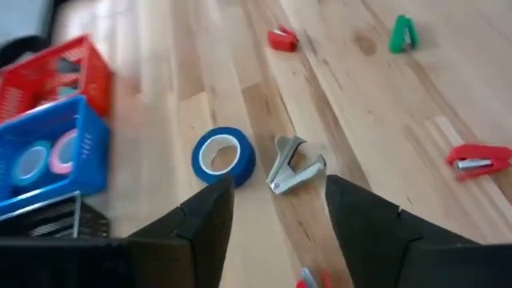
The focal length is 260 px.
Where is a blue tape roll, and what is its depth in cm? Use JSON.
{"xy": [221, 137], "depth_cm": 27.1}
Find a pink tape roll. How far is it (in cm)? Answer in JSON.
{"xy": [65, 144], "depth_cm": 32.1}
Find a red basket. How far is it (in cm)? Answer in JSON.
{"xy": [33, 80], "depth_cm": 39.5}
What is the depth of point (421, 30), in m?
0.286
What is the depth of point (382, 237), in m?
0.067
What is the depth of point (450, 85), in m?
0.250
